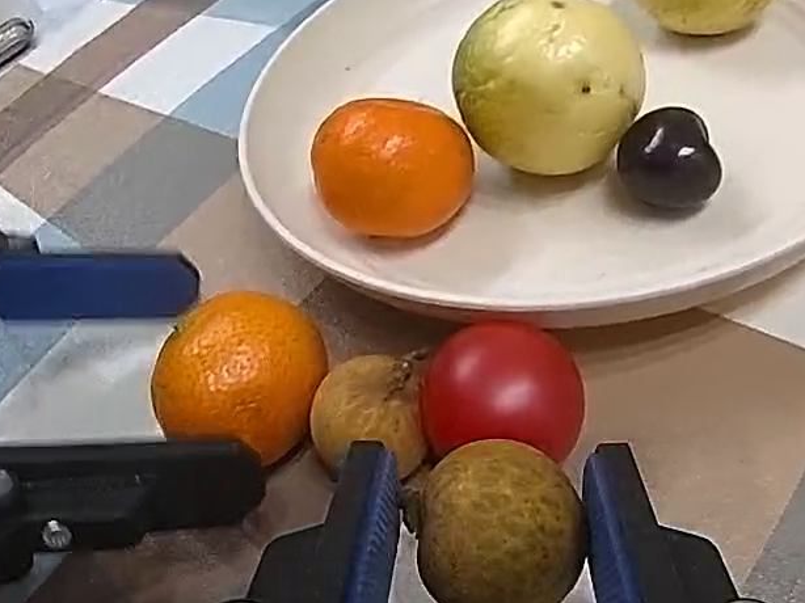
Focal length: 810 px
To have a horizontal scan of the image reach the red tomato at (x=497, y=376) before the dark purple fruit at (x=671, y=169), should it begin at the left or right edge?
=> left
In which direction, leftward or rightward from the camera, would a sideways sweep of the red tomato at (x=497, y=376) bring it into contact with the dark purple fruit at (x=671, y=169)?
=> rightward
Rotating the picture 90 degrees counterclockwise, which would sit farther right, the dark purple fruit at (x=671, y=169) or the red tomato at (x=497, y=376)?
=> the red tomato
Which of the dark purple fruit at (x=671, y=169) or the red tomato at (x=497, y=376) has the larger y coordinate if y increases upward in the image?
=> the dark purple fruit
